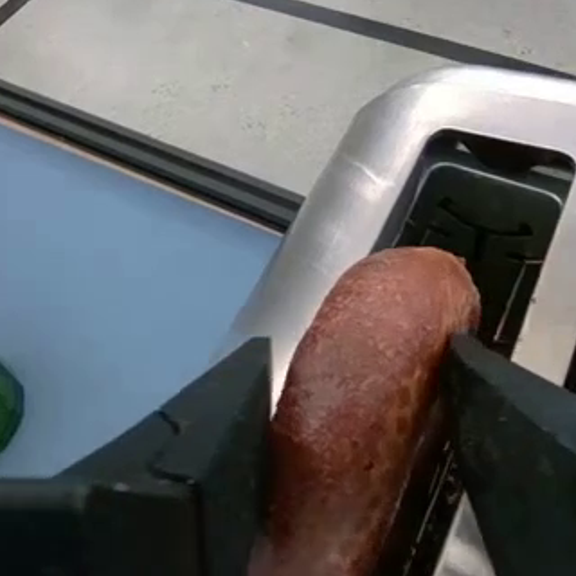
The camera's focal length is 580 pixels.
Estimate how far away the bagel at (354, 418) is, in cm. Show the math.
Actual size ~ 2.3 cm
Edge pixels: (283, 388), (416, 444)
Size in the image = sqrt((416 - 283)**2 + (444 - 388)**2) = 144 px
Distance from the camera = focal length * actual size / size in the image = 580 * 2.3 / 144 = 9.3 cm
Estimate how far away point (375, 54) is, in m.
1.690
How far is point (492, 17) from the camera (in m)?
1.763
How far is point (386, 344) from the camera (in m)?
0.094
